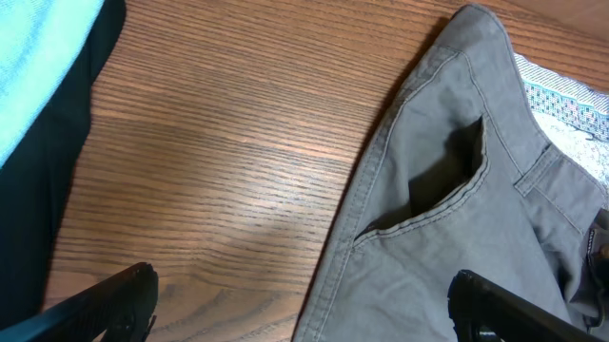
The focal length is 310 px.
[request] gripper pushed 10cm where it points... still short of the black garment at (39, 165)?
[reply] No.
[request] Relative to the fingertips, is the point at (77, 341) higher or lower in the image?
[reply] Lower.
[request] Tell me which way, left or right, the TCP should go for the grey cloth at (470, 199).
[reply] Right.
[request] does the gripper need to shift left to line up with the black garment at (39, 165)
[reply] Yes.
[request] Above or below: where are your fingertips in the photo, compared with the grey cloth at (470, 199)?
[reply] Below.
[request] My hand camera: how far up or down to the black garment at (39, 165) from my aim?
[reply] Up by 0.8cm.
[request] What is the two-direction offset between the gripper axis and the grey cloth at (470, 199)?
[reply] Right by 12.0cm / down by 4.4cm.
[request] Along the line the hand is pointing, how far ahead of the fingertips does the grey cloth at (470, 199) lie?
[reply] 12.1cm.
